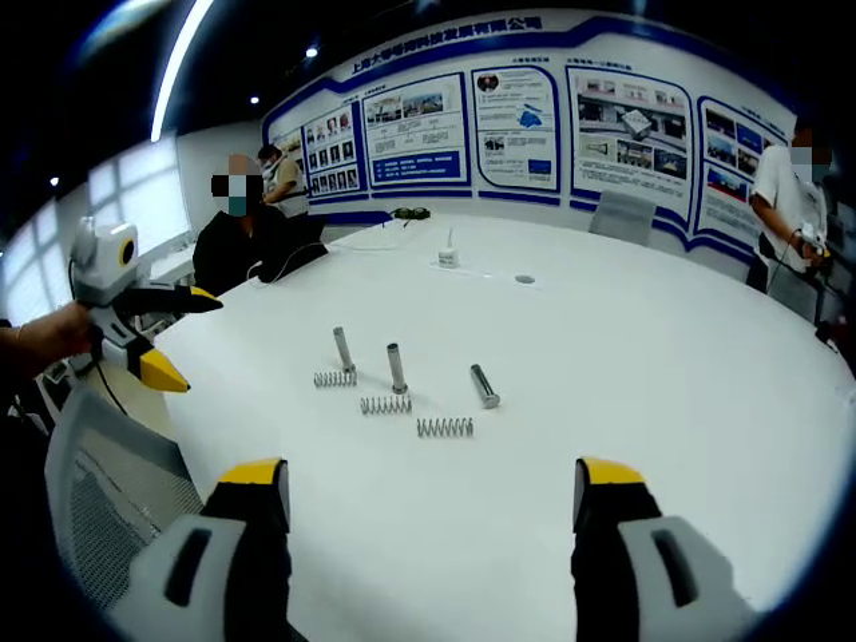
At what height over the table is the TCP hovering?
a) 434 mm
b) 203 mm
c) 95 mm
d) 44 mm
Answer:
c) 95 mm
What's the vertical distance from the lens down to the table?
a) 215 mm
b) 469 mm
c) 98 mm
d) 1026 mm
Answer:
a) 215 mm
